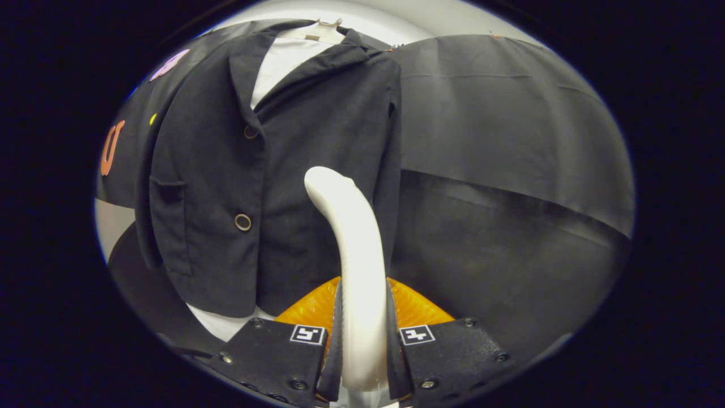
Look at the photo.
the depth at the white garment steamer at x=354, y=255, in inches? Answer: 4.8 in
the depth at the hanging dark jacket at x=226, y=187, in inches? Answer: 6.3 in
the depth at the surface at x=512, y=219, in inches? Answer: 10.8 in
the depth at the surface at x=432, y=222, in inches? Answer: 16.8 in
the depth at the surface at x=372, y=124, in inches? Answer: 9.5 in
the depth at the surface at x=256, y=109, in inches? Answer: 6.2 in
